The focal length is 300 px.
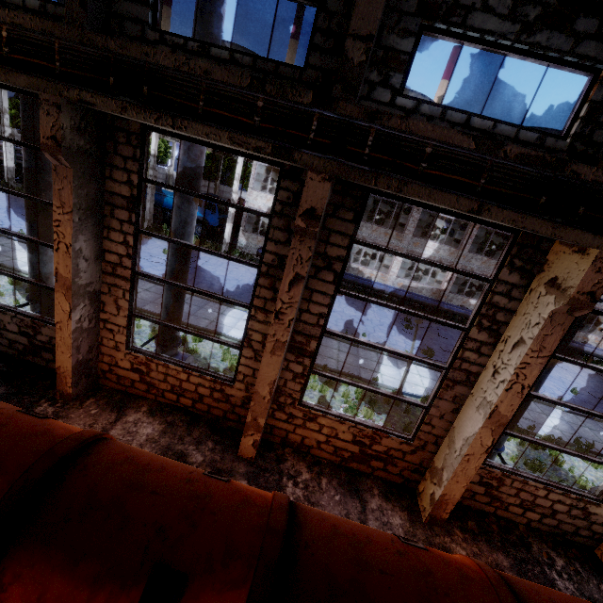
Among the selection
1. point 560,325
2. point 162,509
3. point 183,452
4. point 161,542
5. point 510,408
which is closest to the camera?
point 161,542

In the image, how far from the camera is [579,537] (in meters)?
7.33

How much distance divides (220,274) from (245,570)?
18.0 meters

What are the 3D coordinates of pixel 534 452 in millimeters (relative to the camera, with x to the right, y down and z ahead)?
(8598, 5576, 11117)

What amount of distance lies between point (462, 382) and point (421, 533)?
342cm

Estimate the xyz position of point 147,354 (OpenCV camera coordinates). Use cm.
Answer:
(-384, 133, 752)

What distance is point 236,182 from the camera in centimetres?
2344

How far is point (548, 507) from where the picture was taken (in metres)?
7.19

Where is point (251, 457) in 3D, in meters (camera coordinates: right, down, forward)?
(-1.17, 3.61, 6.99)

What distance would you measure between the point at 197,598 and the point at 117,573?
91 cm

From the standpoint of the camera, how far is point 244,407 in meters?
7.57

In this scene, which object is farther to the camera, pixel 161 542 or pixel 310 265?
pixel 310 265

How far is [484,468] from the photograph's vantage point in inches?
280

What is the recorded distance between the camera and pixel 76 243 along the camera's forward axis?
6039mm

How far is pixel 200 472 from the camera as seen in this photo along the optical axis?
4.46 metres

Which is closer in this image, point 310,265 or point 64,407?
point 310,265

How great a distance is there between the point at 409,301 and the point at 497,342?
58.5ft

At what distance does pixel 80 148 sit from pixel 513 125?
760 cm

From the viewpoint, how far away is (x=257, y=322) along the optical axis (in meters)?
6.78

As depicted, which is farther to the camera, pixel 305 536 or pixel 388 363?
pixel 388 363

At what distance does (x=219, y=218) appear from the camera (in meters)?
27.0

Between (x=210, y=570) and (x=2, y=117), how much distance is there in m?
36.2

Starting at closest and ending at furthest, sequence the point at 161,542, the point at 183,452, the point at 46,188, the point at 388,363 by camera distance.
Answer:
1. the point at 161,542
2. the point at 183,452
3. the point at 46,188
4. the point at 388,363
